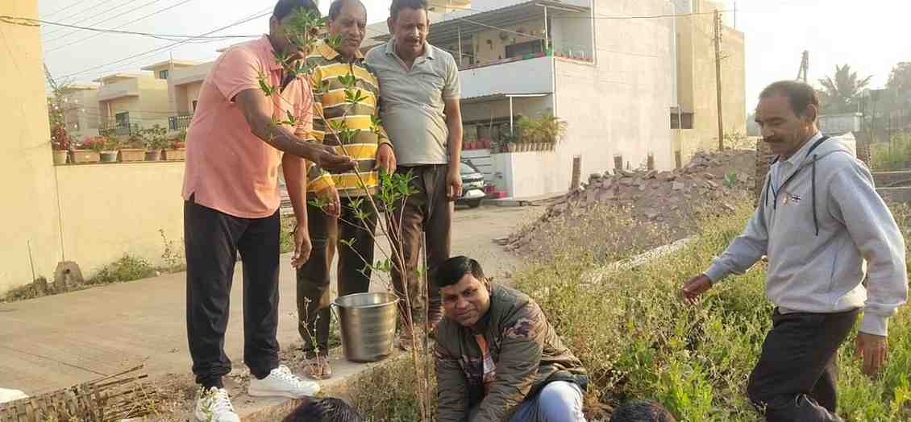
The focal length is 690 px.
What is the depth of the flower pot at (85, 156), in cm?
748.8
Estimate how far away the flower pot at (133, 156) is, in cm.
793.4
